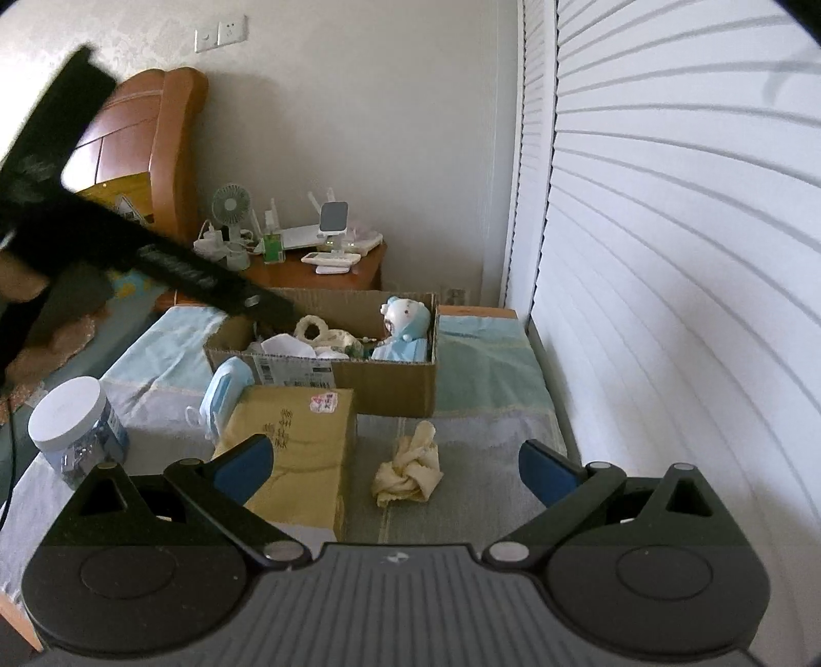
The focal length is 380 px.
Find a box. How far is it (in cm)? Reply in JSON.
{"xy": [389, 388], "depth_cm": 33.8}
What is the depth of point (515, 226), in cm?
88.5
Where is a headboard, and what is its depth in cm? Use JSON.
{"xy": [141, 131], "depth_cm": 76.9}
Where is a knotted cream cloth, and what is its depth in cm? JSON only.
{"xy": [411, 475], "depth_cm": 27.0}
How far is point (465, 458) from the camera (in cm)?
30.7
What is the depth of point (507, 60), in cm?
70.8
